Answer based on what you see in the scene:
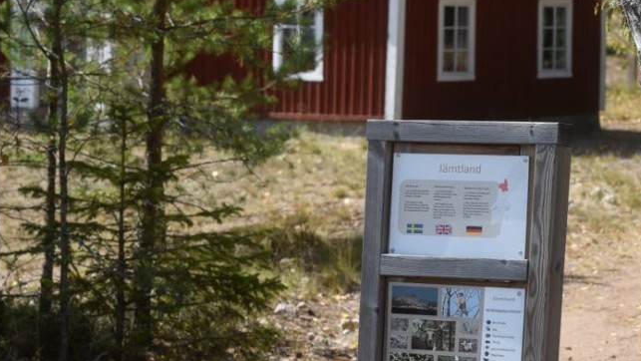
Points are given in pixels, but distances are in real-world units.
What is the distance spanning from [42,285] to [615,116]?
2077cm

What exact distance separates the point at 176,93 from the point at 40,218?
6.74m

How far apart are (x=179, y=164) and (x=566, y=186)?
420 centimetres

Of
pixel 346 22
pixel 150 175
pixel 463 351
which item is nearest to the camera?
pixel 463 351

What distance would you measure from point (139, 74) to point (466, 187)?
555 centimetres

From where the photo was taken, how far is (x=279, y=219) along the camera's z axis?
15.3 m

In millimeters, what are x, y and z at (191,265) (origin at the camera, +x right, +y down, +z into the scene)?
(-895, 594, 8563)

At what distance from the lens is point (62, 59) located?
28.0 ft

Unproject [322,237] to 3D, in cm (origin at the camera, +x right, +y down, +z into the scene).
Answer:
(2, 66, 1408)

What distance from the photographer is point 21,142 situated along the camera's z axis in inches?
338

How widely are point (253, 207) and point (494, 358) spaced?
37.9 ft

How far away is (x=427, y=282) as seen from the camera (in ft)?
16.5

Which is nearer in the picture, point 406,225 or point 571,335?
point 406,225

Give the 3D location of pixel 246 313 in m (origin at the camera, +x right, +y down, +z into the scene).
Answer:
(-0.59, 1.06, 9.76)

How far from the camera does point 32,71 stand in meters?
9.73

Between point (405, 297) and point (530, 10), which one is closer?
point (405, 297)

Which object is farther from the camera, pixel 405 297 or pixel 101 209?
pixel 101 209

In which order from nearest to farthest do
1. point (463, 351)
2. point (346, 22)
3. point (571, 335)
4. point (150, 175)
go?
point (463, 351) < point (150, 175) < point (571, 335) < point (346, 22)

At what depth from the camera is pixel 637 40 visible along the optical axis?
16.7ft

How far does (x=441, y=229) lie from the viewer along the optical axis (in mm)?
5002

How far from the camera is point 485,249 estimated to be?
4939 millimetres

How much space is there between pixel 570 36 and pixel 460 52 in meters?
3.32

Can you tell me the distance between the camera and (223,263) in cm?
961
